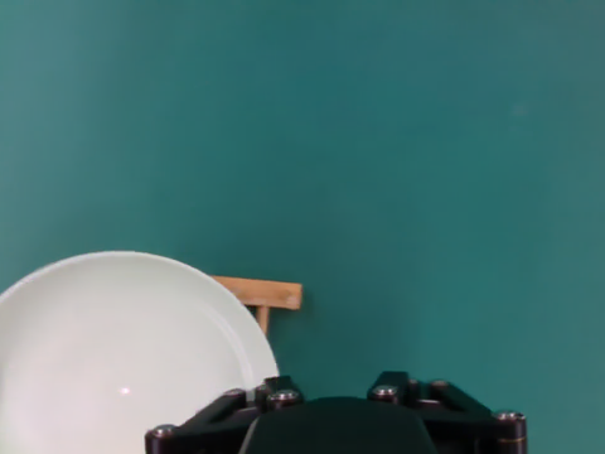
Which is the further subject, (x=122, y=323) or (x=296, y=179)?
(x=296, y=179)

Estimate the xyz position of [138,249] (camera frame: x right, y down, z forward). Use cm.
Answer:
(-13.9, 1.9, 49.5)

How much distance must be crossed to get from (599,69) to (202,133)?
1.278 feet

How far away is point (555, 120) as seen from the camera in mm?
540

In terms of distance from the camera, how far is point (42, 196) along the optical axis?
1.615 ft

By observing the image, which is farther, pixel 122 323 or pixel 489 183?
pixel 489 183

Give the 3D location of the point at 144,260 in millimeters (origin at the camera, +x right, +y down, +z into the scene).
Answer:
(-99, 21, 365)

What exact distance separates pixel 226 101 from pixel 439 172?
0.20m

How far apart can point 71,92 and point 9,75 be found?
51 mm

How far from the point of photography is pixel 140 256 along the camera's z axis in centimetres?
36.2

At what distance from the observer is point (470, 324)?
0.51 metres

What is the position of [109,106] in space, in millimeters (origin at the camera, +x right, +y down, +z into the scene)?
(-165, -103, 504)

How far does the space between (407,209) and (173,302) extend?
0.777 ft

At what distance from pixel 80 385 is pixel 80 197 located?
172mm

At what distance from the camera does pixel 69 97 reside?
50.1 centimetres

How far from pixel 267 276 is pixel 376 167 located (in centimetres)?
14.0

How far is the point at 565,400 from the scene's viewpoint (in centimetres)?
51.5

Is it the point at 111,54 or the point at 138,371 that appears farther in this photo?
the point at 111,54

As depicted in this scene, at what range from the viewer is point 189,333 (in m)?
0.39

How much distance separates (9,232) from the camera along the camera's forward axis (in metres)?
0.49

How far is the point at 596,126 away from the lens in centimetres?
54.3
